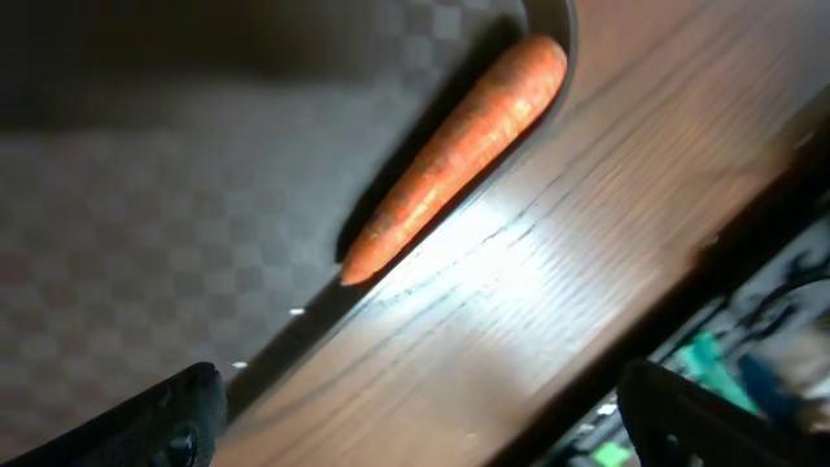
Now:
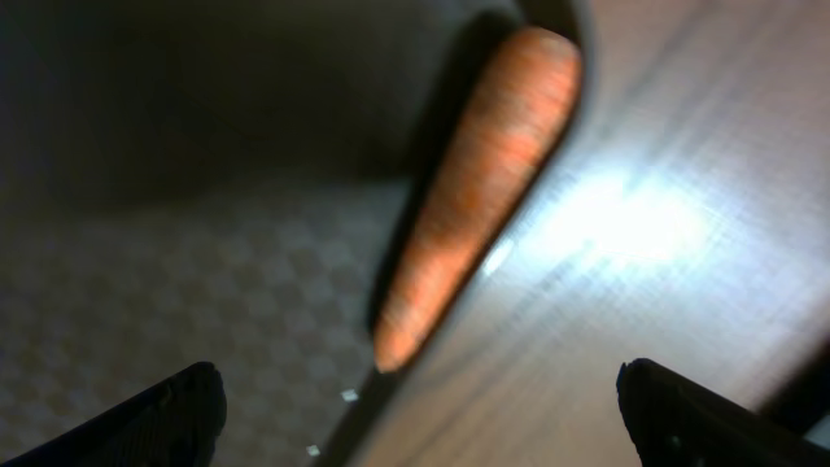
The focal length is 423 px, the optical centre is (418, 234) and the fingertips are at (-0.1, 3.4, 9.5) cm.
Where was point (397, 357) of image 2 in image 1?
[368, 271]
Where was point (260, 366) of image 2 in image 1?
[215, 267]
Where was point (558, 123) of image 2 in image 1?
[542, 108]
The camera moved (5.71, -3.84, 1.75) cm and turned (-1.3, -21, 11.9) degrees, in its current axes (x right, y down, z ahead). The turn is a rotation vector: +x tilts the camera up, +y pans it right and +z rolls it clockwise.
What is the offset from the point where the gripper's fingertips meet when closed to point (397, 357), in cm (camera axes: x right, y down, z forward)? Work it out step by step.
Match in image 1: (368, 271)
Lens distortion: small
With the camera's turn undone = (368, 271) rotated by (1.3, 21, -11.9) degrees = (532, 255)
Shift in x = 532 - 397 = 135 px
Pixels from centre = 532 - 418 = 114 px
Depth = (focal length * move right - pixels from centre * move ahead) / shift = (423 * 5.71 - 114 * 1.75) / 135 = (2415.33 - 199.5) / 135 = 2215.83 / 135 = 16.4 cm
Right of the camera = (x - centre x) * depth / focal length = (397 - 418) * 16.4 / 423 = -0.8 cm
Down from the camera = (y - centre y) * depth / focal length = (357 - 234) * 16.4 / 423 = 4.8 cm
From the fingertips = (right, down, depth) - fingertips = (-0.8, 4.8, 16.4) - (-0.1, 3.4, 9.5) = (-0.7, 1.4, 6.9) cm
Between the fingers? no
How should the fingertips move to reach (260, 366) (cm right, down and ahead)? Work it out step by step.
Match in image 1: (215, 267)
Lens distortion: small
With the camera's turn undone = (215, 267) rotated by (1.3, 21, -11.9) degrees = (392, 277)
Shift in x = 392 - 260 = 132 px
Pixels from centre = 392 - 418 = -26 px
Depth = (focal length * move right - pixels from centre * move ahead) / shift = (423 * 5.71 - (-26) * 1.75) / 132 = (2415.33 - (-45.5)) / 132 = 2460.83 / 132 = 18.6 cm
Right of the camera = (x - centre x) * depth / focal length = (260 - 418) * 18.6 / 423 = -6.9 cm
Down from the camera = (y - centre y) * depth / focal length = (366 - 234) * 18.6 / 423 = 5.8 cm
From the fingertips = (right, down, depth) - fingertips = (-6.9, 5.8, 18.6) - (-0.1, 3.4, 9.5) = (-6.8, 2.4, 9.1) cm
Between the fingers? no
